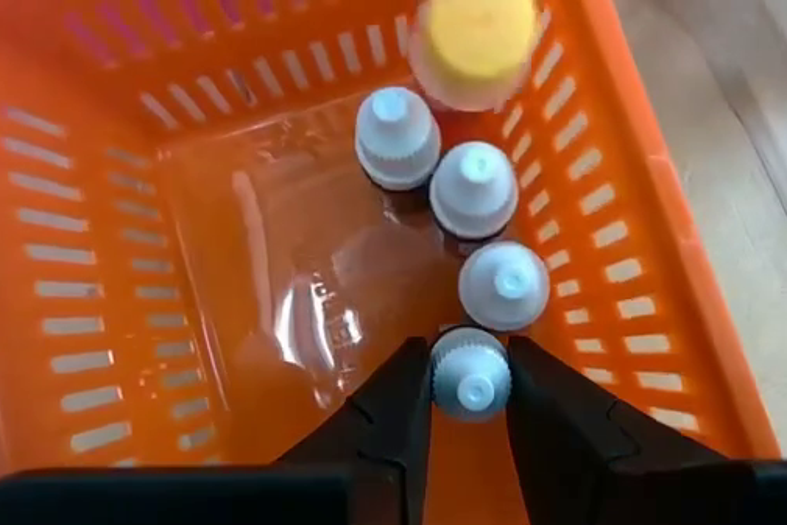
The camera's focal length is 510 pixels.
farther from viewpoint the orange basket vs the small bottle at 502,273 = orange basket
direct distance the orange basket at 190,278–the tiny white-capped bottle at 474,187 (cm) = 8
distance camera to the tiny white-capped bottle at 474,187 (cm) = 9
